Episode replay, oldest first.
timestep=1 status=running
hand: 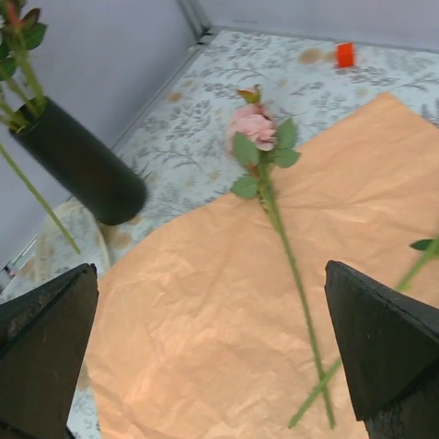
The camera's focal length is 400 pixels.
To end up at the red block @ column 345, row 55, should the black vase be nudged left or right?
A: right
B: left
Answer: A
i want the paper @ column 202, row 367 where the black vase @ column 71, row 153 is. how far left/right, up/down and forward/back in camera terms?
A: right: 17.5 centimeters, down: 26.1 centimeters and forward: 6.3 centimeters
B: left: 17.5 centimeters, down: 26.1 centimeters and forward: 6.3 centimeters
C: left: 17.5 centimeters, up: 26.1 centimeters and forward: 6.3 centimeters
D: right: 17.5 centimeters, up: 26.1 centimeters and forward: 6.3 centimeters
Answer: C
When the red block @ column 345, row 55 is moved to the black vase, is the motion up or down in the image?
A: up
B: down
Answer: B
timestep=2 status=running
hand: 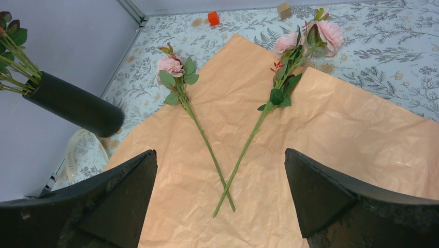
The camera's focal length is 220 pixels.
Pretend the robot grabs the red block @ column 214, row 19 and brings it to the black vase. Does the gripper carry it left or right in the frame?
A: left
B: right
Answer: A
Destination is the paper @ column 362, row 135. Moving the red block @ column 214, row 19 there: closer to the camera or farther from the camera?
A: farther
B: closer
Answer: B
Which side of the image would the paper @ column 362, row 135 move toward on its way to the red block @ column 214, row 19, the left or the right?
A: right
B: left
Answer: B
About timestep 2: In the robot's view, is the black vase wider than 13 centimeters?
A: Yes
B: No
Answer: B
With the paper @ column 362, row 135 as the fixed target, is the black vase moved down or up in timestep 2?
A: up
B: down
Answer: B
